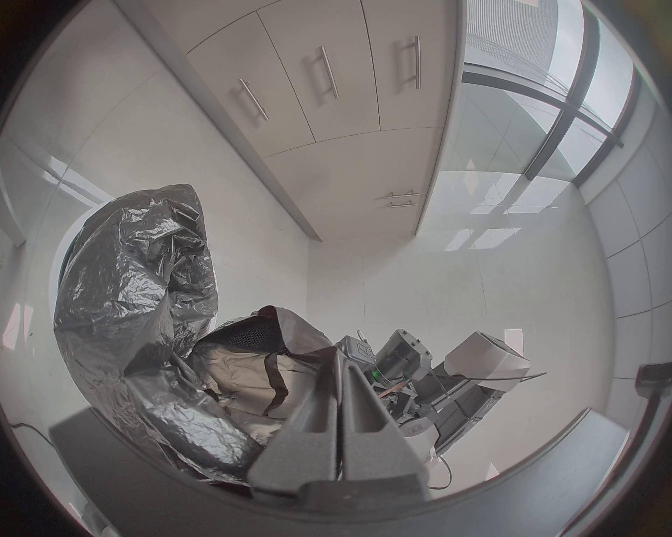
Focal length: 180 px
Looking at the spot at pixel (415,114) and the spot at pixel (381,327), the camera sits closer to the spot at pixel (415,114).
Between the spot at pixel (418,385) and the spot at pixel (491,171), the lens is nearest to the spot at pixel (418,385).
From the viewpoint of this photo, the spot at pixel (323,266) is 51 in away.
